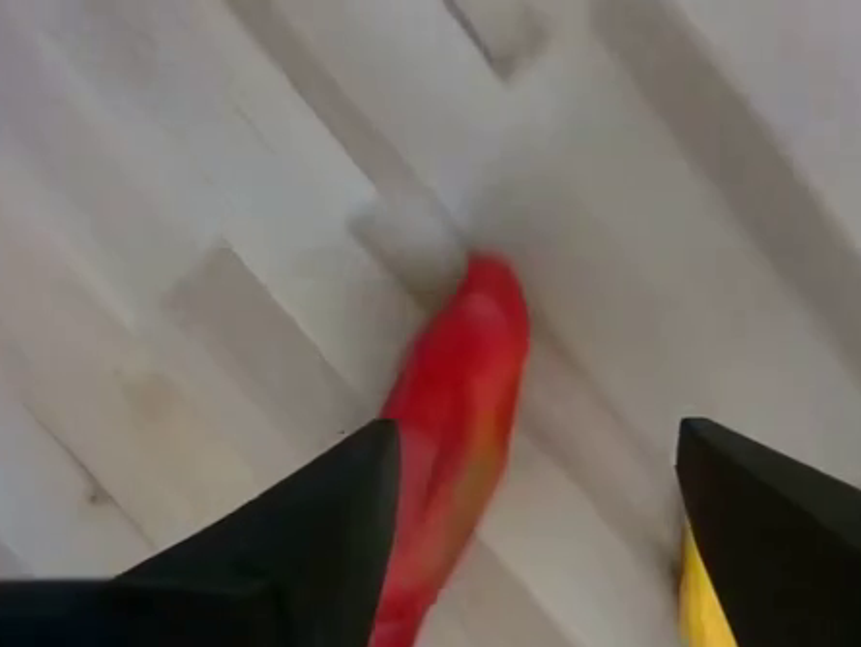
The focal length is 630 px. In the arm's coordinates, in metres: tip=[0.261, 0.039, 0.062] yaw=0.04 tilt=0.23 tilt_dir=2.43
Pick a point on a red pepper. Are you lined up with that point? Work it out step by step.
Red pepper: pixel (449, 405)
Where the gripper would land: (576, 358)
Offset right in the picture ≈ -0.028 m
Offset up in the picture ≈ -0.005 m
Picture right, in the arm's axes = (cos(yaw), sin(yaw)) = (cos(0.04), sin(0.04)) = (0.999, 0.040)
Picture up, in the arm's axes = (-sin(yaw), cos(yaw)) = (-0.040, 0.999)
Move = offset right · picture right + offset up · picture up = -0.028 · (0.999, 0.040) + (-0.005) · (-0.040, 0.999) = (-0.028, -0.006) m
Target = tip + move = (0.261, 0.039) + (-0.028, -0.006) = (0.233, 0.033) m
Length of the move = √((-0.028)² + (-0.006)²) = 0.029 m
Lined up (within 0.02 m)? 0.029 ≥ 0.02, so no
